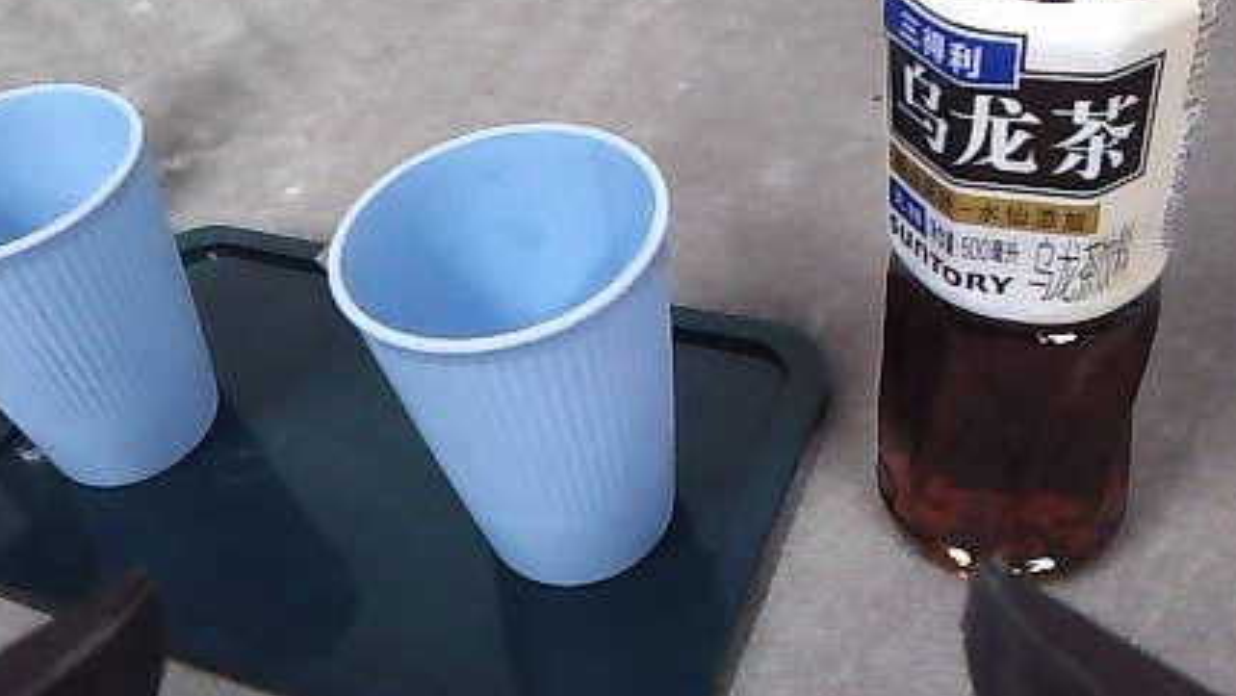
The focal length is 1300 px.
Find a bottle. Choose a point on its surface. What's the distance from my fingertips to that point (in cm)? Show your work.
Where the fingertips would meet: pixel (573, 612), depth ≈ 12.3 cm
Bottle: pixel (1049, 12), depth ≈ 22.0 cm
Forward = object depth - fingertip depth = 22.0 - 12.3 = 9.7 cm
Right of the fingertips ≈ 8.1 cm
Down from the fingertips ≈ -7.8 cm
Straight-line distance = √(forward² + right² + down²) = √(9.7² + 8.1² + (-7.8)²) = 14.9 cm
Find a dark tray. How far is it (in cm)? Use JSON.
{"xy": [319, 561], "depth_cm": 37.8}
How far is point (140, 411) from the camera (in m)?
0.40
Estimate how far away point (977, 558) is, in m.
0.33
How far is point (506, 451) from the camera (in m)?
0.31
